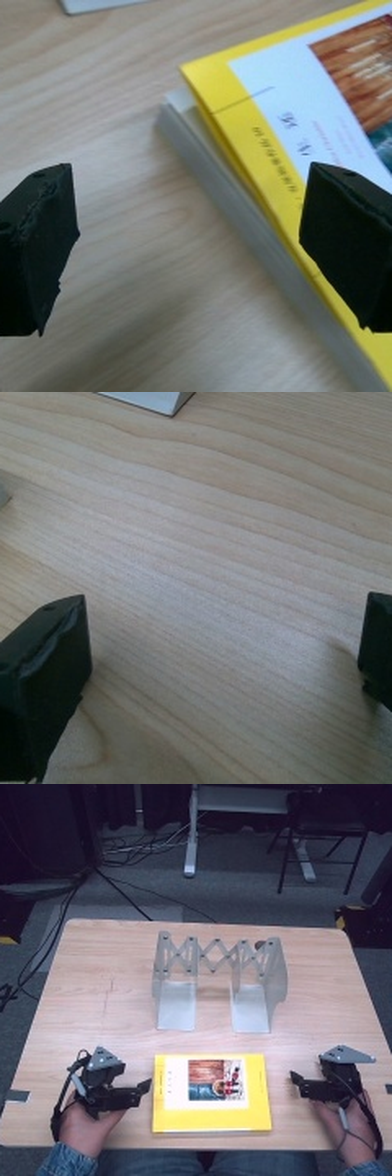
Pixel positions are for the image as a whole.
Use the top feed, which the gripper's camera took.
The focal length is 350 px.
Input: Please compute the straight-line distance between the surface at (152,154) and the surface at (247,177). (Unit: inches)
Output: Close to 1.8 inches.
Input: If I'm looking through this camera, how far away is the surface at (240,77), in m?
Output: Roughly 0.144 meters.
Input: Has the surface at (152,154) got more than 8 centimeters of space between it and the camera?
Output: yes
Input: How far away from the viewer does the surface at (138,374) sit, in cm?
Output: About 11.6 centimeters from the camera.
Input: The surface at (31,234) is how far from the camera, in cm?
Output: Somewhere near 6.9 centimeters.
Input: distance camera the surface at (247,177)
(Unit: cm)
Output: 13.3 centimeters from the camera.
